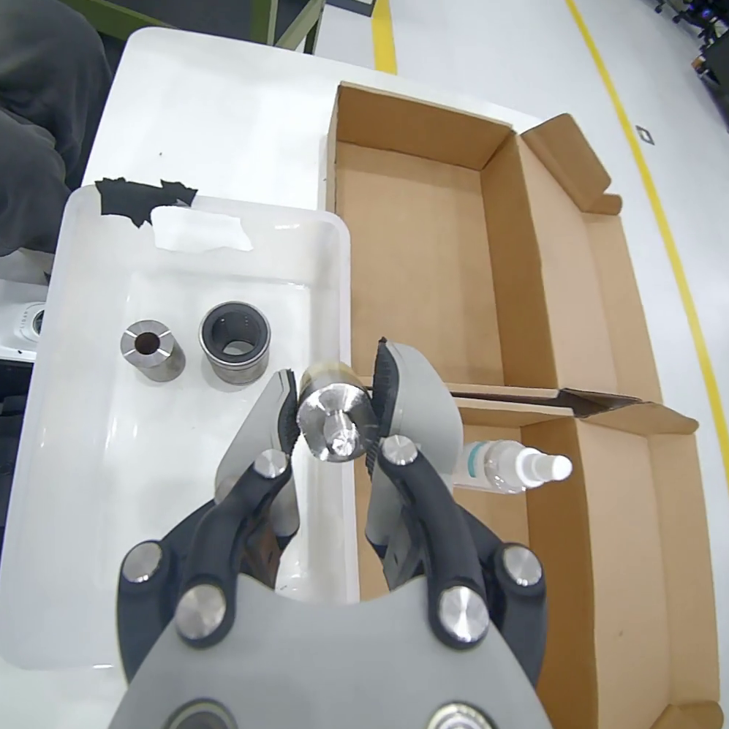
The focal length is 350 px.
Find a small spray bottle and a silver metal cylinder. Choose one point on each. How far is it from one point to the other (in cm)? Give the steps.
Small spray bottle: pixel (513, 468), depth ≈ 23.6 cm
Silver metal cylinder: pixel (330, 427), depth ≈ 11.0 cm
Offset in the image plane ≈ 12.9 cm
Depth offset = 23.6 - 11.0 = 12.6 cm
Distance = √(offset in the image plane² + depth offset²) = √(12.9² + 12.6²) = 18.0 cm
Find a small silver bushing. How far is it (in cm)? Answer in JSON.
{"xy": [151, 353], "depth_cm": 27.7}
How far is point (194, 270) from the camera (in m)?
0.330
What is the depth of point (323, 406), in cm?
11.2
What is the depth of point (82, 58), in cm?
48.4
